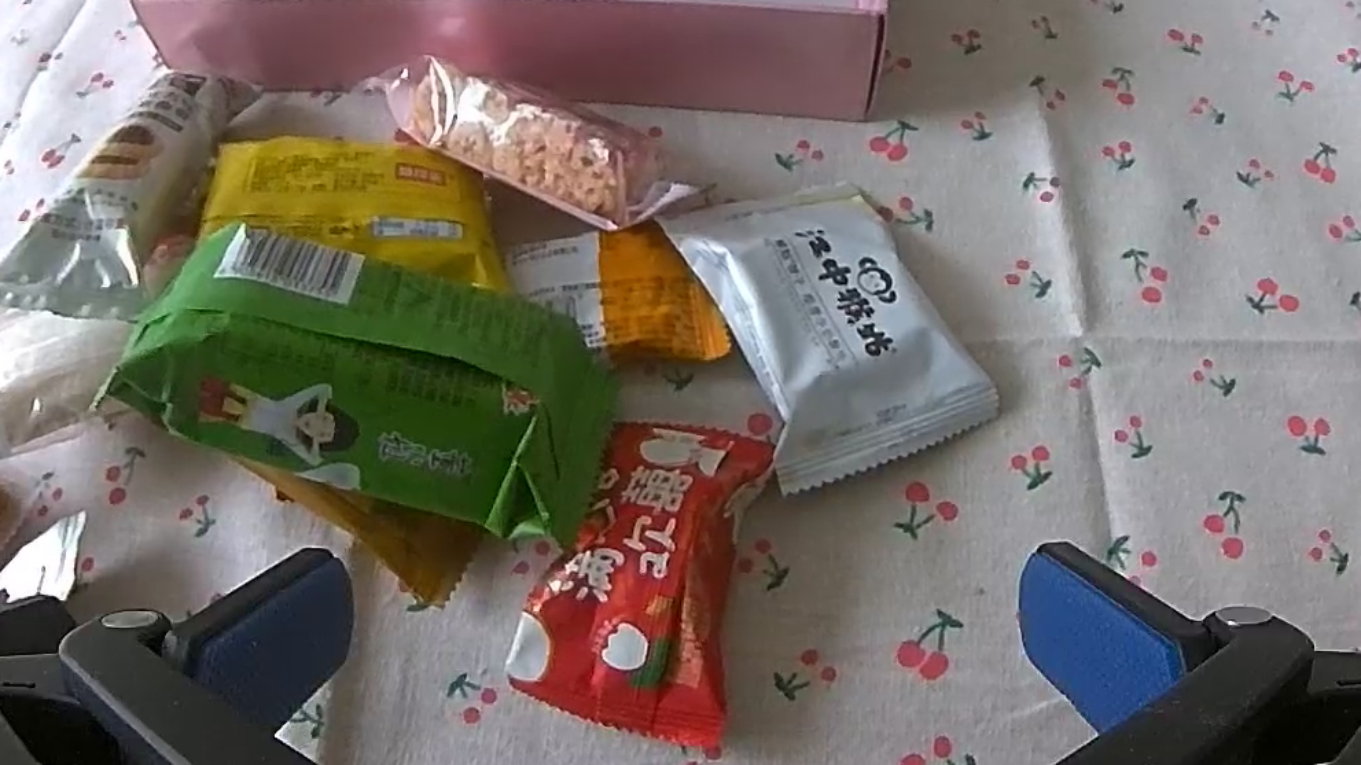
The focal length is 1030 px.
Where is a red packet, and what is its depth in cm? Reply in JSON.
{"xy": [646, 585], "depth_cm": 21.3}
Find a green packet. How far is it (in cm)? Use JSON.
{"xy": [371, 386], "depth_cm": 19.7}
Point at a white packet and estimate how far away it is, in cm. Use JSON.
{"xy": [845, 331], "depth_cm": 24.8}
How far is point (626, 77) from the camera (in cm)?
30.5
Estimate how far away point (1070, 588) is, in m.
0.112
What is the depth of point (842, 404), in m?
0.240
